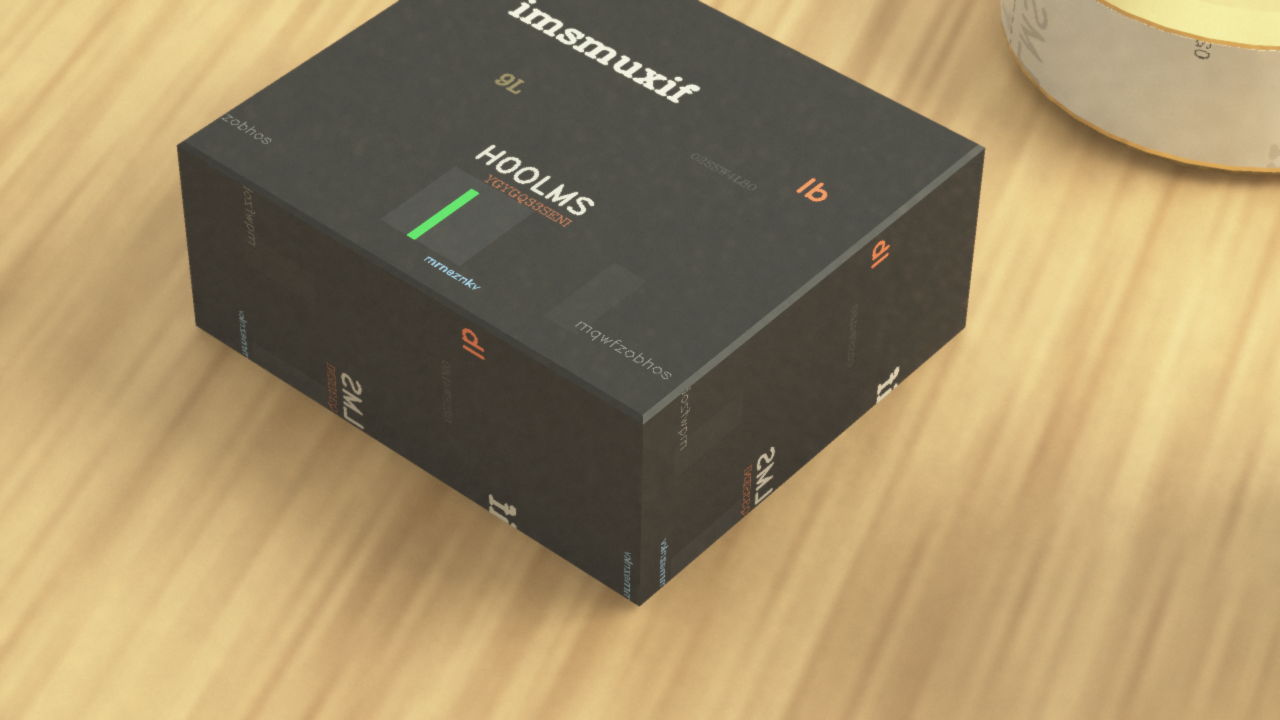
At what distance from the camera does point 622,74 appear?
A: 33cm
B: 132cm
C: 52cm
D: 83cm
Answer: C
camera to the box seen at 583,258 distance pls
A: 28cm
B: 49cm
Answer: B
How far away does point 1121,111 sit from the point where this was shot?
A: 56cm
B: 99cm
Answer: A
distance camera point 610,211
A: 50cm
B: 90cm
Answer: A
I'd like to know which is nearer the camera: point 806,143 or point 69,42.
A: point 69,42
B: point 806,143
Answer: B
